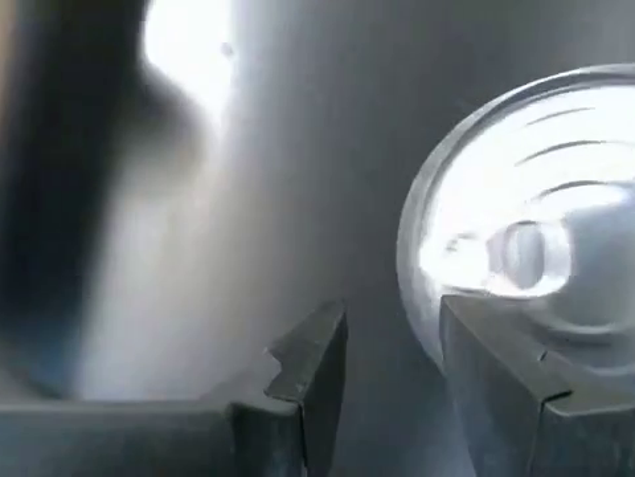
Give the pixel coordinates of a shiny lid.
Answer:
(584, 227)

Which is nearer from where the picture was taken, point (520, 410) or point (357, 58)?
point (520, 410)

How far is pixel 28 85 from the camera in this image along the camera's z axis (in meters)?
0.286

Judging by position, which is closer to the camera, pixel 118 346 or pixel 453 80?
pixel 453 80

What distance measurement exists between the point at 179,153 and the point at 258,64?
0.190 ft

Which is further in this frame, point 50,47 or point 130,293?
point 50,47

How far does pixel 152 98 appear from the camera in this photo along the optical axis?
0.224m

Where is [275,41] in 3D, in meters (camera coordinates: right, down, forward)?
(-0.017, -0.084, 0.185)

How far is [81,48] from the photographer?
0.258m

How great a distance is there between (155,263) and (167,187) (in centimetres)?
3.7

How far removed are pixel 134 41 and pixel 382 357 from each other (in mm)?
205

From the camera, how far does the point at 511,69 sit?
0.439 ft

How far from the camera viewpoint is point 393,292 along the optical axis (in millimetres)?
152

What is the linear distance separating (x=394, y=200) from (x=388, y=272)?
0.085ft

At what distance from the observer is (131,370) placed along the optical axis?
0.222 metres

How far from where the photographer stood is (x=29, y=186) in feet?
0.914

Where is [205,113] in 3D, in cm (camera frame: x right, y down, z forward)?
(-5.1, -5.8, 20.4)

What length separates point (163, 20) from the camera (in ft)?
0.733
